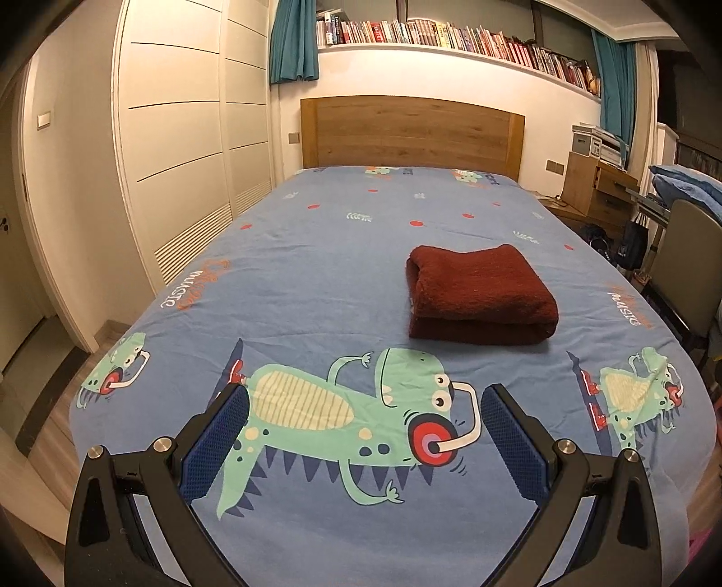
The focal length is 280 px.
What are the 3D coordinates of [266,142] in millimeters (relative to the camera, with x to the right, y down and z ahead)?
(-672, -1130, 1630)

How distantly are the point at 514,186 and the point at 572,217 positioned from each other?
1.541 feet

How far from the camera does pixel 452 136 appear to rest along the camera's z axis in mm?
1522

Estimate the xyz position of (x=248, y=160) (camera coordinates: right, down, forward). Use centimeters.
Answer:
(-70.7, -88.6, 146.5)

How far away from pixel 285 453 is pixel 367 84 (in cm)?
199.1

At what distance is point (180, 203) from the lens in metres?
0.98

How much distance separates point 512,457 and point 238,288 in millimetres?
448

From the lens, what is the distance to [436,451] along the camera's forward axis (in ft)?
0.73

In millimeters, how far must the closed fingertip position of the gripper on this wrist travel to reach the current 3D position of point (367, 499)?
141

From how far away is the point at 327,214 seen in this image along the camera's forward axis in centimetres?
75.7

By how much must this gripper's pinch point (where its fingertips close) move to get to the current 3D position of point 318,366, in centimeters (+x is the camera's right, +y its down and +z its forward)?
(-4.9, 3.6, 17.5)

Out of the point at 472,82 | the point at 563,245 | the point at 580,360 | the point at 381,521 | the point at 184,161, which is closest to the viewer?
the point at 381,521

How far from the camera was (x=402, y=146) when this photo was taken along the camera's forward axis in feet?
5.29

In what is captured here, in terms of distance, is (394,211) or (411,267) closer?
(411,267)

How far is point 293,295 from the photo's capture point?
1.363 feet

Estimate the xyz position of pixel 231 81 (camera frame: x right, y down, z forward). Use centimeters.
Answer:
(-72.1, -122.3, 103.6)

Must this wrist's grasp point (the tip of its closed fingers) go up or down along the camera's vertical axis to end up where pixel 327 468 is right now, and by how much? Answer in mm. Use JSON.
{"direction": "down", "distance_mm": 109}

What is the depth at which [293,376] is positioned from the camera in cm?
29.4

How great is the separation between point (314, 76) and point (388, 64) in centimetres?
49.6

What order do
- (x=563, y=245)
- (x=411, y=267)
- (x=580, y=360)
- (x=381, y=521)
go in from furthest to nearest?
(x=563, y=245), (x=411, y=267), (x=580, y=360), (x=381, y=521)

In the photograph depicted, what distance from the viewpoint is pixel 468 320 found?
32.9 cm

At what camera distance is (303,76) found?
136.1cm

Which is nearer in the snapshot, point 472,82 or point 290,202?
point 290,202

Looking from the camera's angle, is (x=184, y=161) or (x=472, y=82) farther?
(x=472, y=82)

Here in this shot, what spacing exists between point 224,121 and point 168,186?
543 mm

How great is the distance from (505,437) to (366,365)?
229 millimetres

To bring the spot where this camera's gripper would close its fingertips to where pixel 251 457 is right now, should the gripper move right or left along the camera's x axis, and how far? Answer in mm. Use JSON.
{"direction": "left", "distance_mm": 103}
